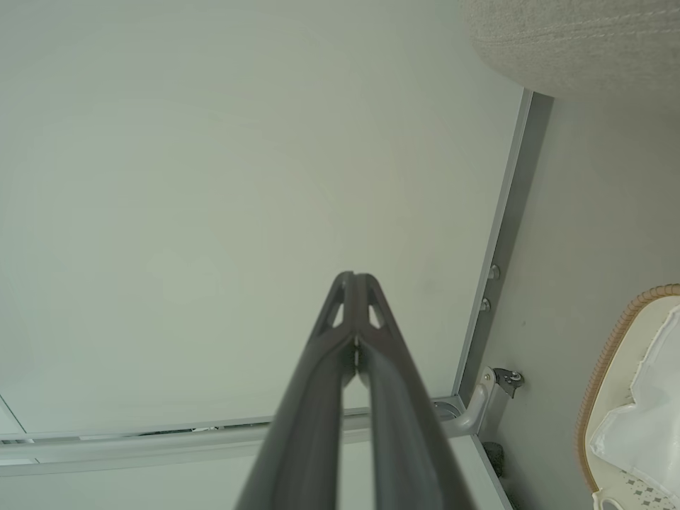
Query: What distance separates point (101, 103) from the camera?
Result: ~58.6 cm
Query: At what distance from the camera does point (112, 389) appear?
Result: ~84.1 cm
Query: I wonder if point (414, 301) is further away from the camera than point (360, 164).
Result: yep
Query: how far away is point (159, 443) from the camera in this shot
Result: ~85.5 cm
